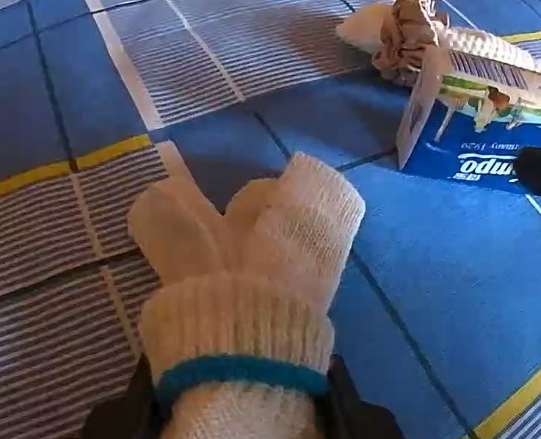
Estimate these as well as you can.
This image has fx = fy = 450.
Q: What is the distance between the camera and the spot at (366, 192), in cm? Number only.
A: 17.0
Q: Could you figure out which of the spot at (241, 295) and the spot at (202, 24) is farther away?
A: spot at (202, 24)
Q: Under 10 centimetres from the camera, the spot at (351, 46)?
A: No.
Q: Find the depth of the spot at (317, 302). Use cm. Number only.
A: 11.3
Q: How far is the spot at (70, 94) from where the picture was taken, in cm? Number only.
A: 18.6
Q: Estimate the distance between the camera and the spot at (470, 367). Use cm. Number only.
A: 13.3
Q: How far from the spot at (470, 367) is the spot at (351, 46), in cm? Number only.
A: 16.7
